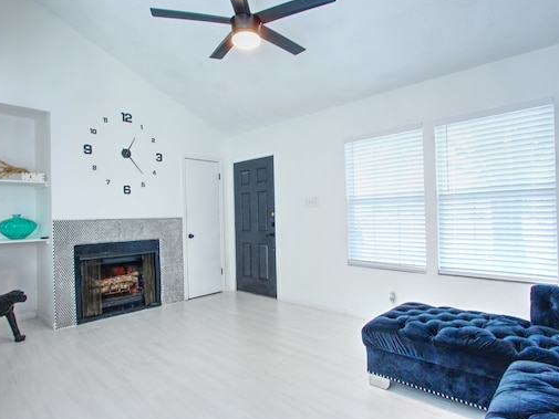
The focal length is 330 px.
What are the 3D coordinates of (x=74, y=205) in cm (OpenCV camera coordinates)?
(-238, -5, 385)

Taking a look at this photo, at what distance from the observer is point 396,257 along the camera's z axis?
3630mm

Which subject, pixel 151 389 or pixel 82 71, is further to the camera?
pixel 82 71

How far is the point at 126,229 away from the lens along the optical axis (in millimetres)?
4271

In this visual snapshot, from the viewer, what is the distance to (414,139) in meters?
3.48

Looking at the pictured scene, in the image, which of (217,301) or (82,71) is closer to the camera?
(82,71)

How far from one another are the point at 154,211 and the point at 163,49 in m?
2.04

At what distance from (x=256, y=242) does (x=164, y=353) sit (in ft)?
7.71

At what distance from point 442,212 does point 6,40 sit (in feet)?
15.8

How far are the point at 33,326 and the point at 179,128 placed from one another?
10.0 ft

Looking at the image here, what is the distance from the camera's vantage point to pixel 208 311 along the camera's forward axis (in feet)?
14.0

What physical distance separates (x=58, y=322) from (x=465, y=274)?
14.1 feet

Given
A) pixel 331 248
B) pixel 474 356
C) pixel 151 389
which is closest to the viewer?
pixel 474 356

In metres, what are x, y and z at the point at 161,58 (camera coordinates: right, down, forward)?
(-1.41, -1.81, 3.97)

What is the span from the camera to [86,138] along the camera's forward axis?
3.96 metres

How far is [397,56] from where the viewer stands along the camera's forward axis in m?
3.12

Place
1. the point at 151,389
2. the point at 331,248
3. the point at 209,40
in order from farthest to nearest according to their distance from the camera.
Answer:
the point at 331,248 > the point at 209,40 > the point at 151,389

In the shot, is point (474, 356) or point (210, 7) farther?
point (210, 7)

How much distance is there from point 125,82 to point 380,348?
424cm

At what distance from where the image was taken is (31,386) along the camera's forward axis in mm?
2424

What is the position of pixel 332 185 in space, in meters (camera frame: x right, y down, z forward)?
(0.65, -0.30, 4.15)

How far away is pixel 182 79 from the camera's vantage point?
4248mm

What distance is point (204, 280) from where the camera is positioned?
5069 millimetres
